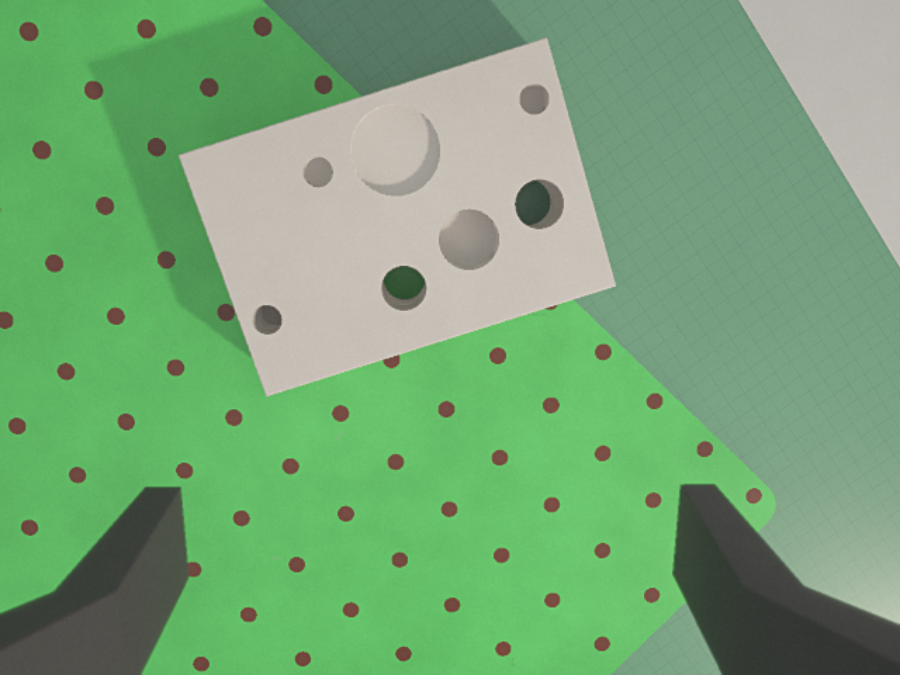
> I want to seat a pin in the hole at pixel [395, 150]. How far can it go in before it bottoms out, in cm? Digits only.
0.4
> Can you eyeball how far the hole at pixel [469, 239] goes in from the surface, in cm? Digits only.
1.4
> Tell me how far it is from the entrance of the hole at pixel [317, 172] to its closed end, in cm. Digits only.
0.9
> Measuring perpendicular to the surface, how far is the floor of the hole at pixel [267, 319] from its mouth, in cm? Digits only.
2.6
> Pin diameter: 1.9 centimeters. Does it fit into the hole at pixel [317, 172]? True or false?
false
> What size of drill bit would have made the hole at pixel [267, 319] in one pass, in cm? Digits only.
1.3
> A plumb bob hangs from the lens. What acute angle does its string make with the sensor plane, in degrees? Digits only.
80
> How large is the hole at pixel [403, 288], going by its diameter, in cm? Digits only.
1.9
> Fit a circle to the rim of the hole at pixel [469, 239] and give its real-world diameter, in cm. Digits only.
2.6
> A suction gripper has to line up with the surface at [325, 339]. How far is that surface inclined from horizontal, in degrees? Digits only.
0
